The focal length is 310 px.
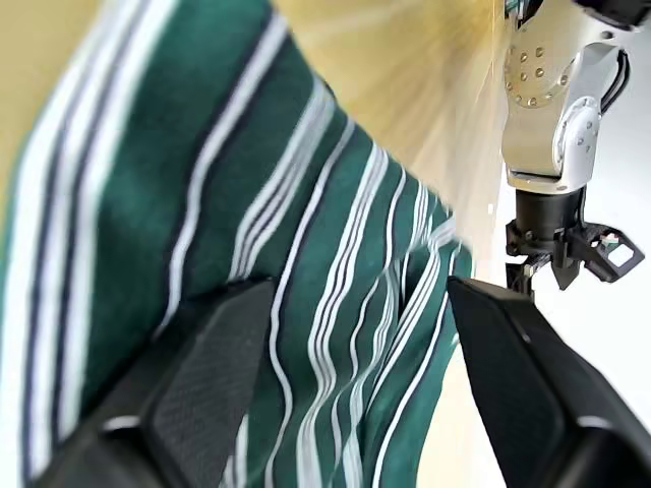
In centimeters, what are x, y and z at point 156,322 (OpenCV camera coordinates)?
(-4.6, 1.6, 8.1)

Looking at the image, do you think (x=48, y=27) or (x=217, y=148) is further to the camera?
(x=217, y=148)

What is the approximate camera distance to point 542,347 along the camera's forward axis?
60mm

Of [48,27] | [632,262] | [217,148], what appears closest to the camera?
[48,27]

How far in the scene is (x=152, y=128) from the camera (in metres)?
0.076

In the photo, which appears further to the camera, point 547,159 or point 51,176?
point 547,159

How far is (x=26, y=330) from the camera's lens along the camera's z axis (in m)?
0.063

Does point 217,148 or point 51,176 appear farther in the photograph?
point 217,148

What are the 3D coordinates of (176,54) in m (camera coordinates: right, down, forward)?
(-0.038, -0.051, 0.076)

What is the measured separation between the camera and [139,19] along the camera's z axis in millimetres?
70

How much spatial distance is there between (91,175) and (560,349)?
0.339ft

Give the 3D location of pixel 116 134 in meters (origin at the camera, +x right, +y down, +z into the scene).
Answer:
(-0.049, -0.029, 0.070)

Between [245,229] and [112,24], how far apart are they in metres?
0.056

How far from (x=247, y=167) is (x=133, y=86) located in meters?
0.033

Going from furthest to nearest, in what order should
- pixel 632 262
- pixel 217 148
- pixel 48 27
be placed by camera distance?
pixel 632 262, pixel 217 148, pixel 48 27

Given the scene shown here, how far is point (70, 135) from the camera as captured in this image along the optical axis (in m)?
0.065

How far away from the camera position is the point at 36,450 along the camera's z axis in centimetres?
6.2

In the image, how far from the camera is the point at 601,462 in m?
0.045

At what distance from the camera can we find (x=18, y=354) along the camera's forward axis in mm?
63

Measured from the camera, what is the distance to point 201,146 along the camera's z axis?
8.5 centimetres

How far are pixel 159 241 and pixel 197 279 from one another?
15mm

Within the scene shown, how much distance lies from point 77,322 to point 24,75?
0.168 ft

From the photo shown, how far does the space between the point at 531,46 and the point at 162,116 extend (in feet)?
0.841
